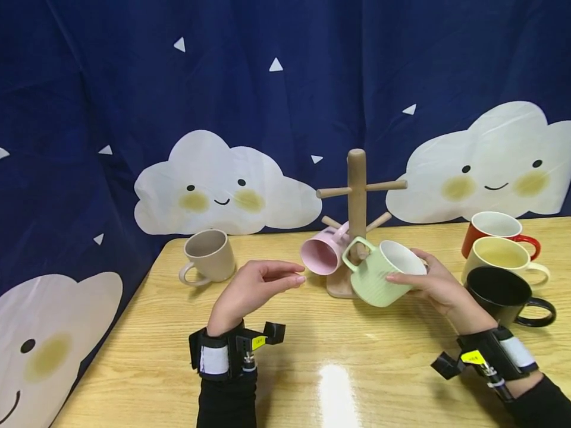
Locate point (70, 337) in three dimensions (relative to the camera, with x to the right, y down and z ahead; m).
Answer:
(-0.328, 0.210, 0.448)

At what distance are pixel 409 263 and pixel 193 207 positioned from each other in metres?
0.511

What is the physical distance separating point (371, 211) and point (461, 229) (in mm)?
215

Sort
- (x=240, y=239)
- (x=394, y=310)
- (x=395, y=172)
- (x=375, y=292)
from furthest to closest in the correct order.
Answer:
(x=240, y=239), (x=395, y=172), (x=394, y=310), (x=375, y=292)

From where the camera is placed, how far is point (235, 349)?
1.081 feet

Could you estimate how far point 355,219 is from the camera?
17.79 inches

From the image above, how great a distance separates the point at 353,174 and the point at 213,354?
0.991ft

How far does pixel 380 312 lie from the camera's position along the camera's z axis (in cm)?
50.6

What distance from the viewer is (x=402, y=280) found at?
0.401m

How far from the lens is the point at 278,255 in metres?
0.655

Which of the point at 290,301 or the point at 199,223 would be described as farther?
the point at 199,223

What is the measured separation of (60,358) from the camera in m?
0.440

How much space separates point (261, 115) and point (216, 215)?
297mm

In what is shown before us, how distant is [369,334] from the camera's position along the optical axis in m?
0.475

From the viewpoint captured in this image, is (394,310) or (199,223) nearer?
(394,310)

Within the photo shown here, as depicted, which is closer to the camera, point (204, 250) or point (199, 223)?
point (204, 250)

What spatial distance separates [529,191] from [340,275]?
17.89 inches

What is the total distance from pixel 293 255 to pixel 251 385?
33.3 cm

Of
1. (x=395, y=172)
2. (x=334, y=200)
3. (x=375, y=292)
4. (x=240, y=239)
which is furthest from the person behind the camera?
(x=240, y=239)

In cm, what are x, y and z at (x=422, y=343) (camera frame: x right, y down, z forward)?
(22.1, 23.2, 45.1)

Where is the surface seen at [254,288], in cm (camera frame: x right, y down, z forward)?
(-3.7, 10.1, 34.8)

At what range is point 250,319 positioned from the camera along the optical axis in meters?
0.520

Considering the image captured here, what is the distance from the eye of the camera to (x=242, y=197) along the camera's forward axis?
65.5cm
